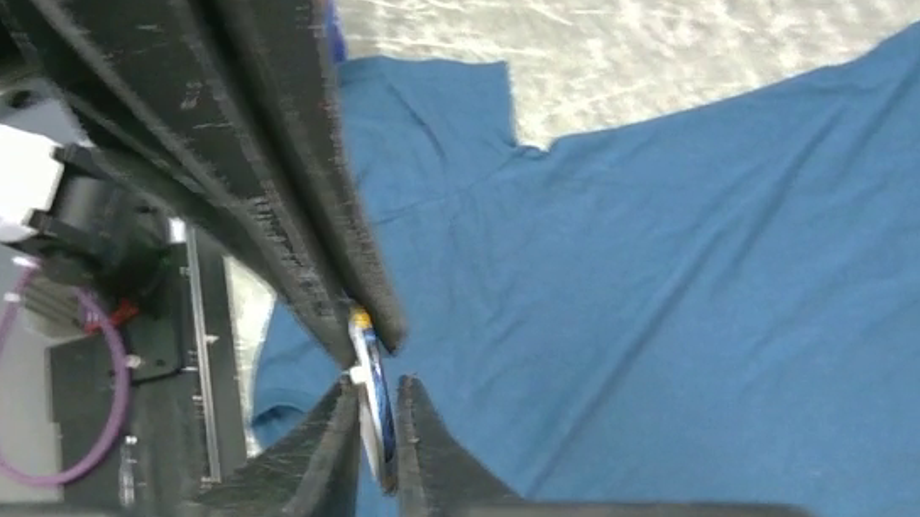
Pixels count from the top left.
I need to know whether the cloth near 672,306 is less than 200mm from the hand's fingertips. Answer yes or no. no
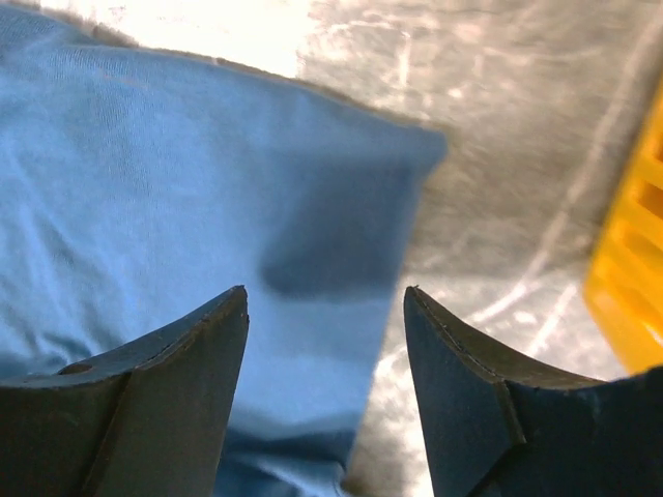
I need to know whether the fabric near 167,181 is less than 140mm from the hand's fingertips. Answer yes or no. yes
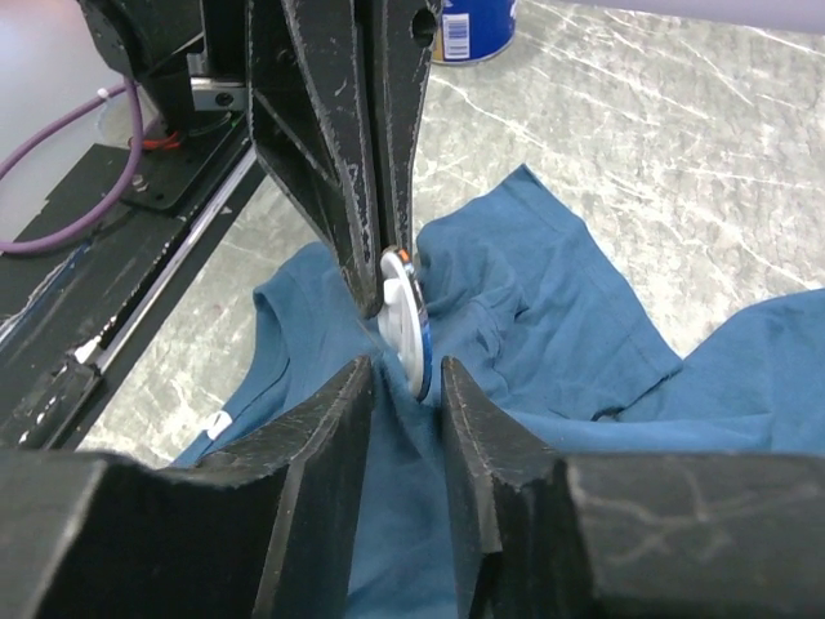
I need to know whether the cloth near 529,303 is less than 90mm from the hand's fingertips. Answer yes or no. no
